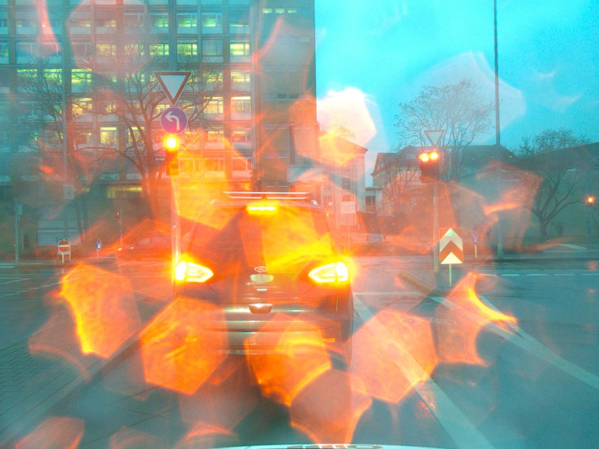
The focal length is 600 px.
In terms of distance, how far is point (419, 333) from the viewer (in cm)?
1318

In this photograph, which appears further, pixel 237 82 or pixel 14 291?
pixel 14 291

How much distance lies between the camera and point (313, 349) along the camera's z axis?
5461 mm

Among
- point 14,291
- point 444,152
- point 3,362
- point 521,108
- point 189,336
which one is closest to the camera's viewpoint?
point 189,336

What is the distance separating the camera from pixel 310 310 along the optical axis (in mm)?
5536

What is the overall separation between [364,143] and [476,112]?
13.7 feet

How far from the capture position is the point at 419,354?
1315cm

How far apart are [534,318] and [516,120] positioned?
13.2 feet

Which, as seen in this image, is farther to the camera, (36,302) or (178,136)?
(36,302)

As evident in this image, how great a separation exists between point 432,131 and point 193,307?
476 inches

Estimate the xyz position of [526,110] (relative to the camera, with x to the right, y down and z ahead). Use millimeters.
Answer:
(4767, -2281, 12662)

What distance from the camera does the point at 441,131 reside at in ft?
53.5

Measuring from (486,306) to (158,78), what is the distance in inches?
336

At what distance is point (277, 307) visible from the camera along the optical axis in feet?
18.0

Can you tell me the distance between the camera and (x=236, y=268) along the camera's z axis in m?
5.48

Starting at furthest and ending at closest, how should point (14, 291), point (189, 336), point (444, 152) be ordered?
point (14, 291)
point (444, 152)
point (189, 336)

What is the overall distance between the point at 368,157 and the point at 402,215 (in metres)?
3.54

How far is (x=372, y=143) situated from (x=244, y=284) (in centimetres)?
1165

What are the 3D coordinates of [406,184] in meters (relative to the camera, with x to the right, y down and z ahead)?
(2.38, -0.85, 13.38)

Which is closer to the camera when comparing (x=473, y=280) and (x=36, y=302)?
(x=473, y=280)

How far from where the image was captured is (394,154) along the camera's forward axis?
1346 centimetres

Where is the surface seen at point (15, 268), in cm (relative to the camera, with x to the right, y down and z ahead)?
(-1333, 199, 2844)

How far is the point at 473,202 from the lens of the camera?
13.2 metres
